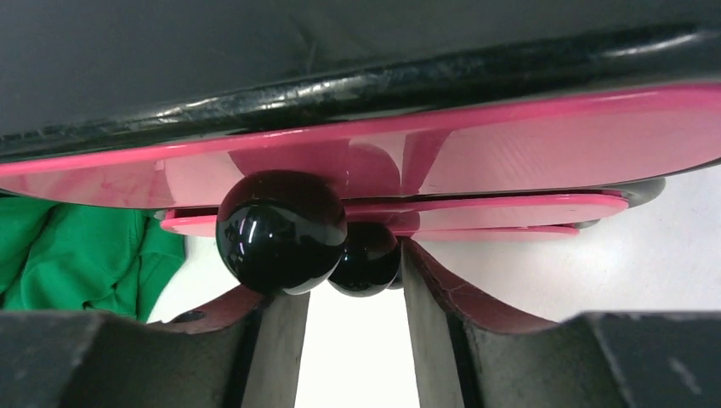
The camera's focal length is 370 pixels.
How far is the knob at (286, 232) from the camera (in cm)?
8.5
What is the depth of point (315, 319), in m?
0.238
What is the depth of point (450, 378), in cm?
6.5
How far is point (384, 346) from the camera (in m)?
0.222
